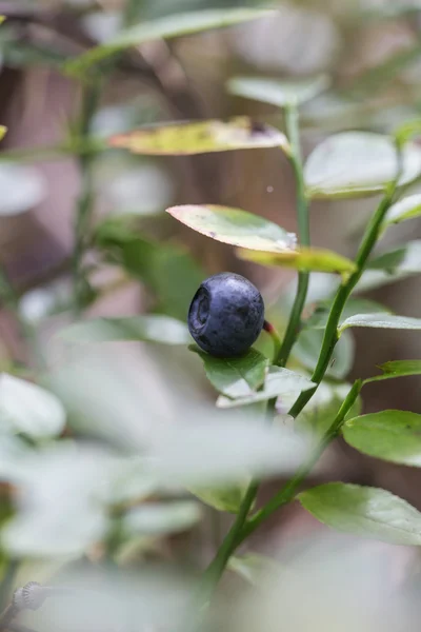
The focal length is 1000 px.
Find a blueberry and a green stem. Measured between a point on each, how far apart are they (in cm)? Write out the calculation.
Blueberry: pixel (226, 315), depth ≈ 8.6 cm
Green stem: pixel (302, 234), depth ≈ 9.7 cm
Offset in the image plane ≈ 1.1 cm
Depth offset = 9.7 − 8.6 = 1.1 cm
Distance = √(offset in the image plane² + depth offset²) = √(1.1² + 1.1²) = 1.6 cm
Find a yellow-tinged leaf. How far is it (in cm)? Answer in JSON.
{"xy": [200, 137], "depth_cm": 10.1}
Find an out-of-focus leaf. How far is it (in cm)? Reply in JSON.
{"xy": [166, 32], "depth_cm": 11.6}
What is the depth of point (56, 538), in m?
0.088
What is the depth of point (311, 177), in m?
0.100
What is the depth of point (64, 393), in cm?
11.3
